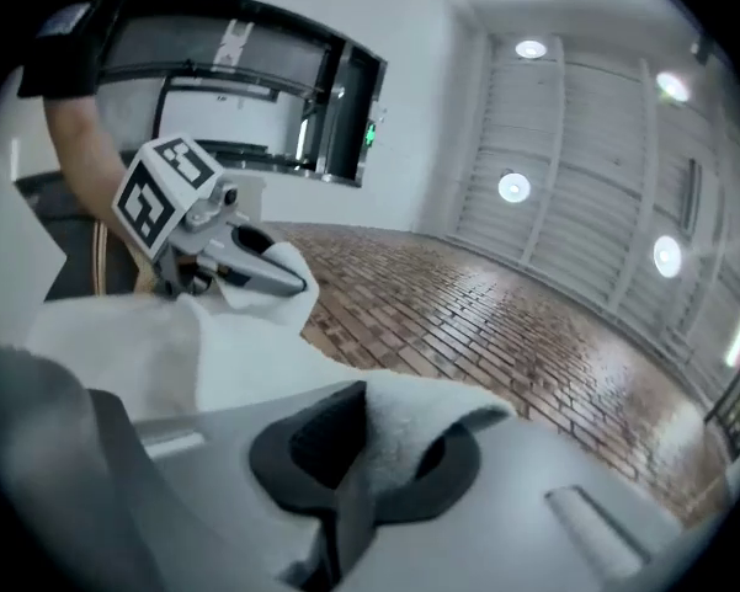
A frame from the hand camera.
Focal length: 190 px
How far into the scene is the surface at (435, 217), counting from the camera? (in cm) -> About 341.6 cm.
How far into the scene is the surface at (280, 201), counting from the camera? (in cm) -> About 182.8 cm.
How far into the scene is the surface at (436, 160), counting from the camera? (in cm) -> About 278.2 cm.
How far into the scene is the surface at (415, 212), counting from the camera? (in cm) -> About 308.8 cm.
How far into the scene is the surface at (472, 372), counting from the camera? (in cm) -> About 44.6 cm.
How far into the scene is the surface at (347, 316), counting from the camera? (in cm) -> About 54.4 cm.
